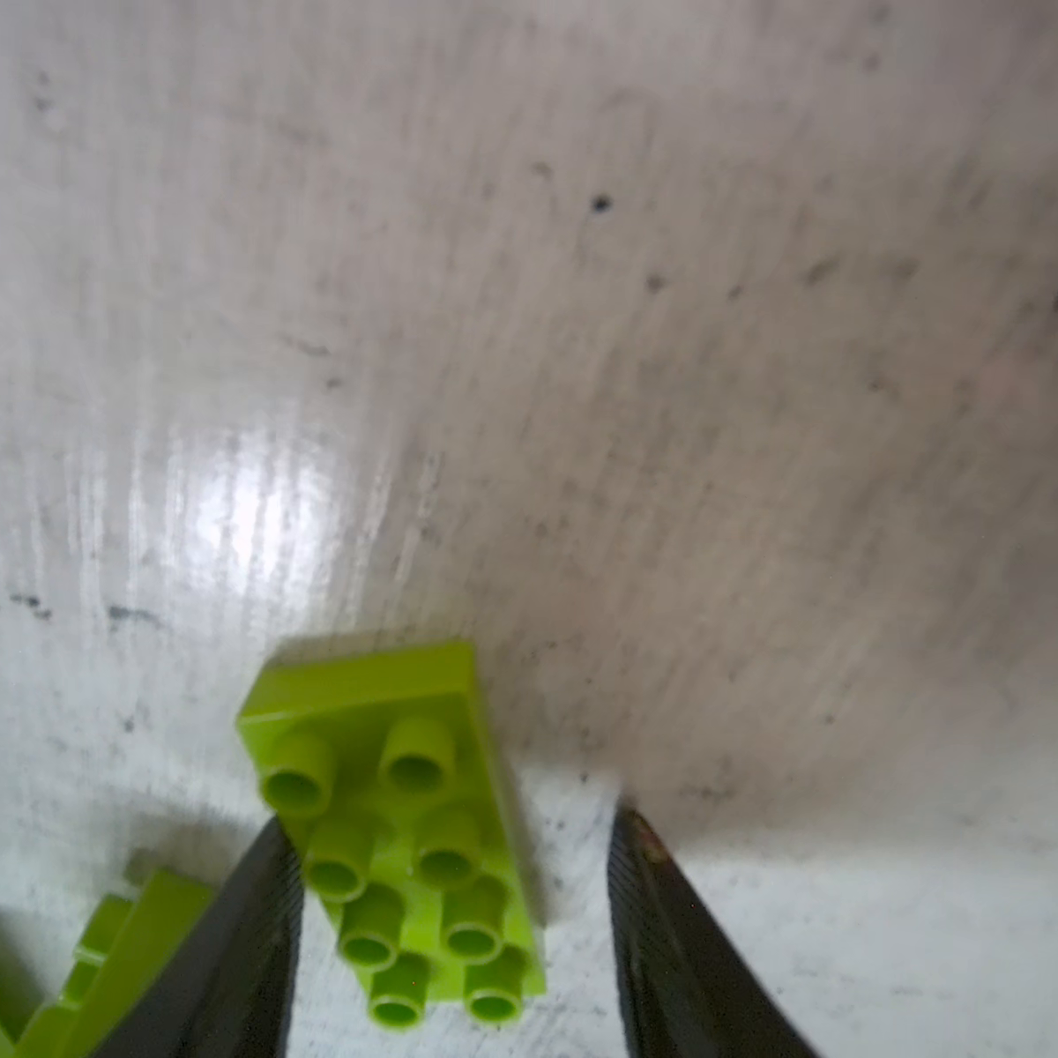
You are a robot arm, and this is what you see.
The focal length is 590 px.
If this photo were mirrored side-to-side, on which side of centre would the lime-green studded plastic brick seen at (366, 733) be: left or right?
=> Right
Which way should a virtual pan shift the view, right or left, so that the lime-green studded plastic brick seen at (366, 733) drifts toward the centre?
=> Left
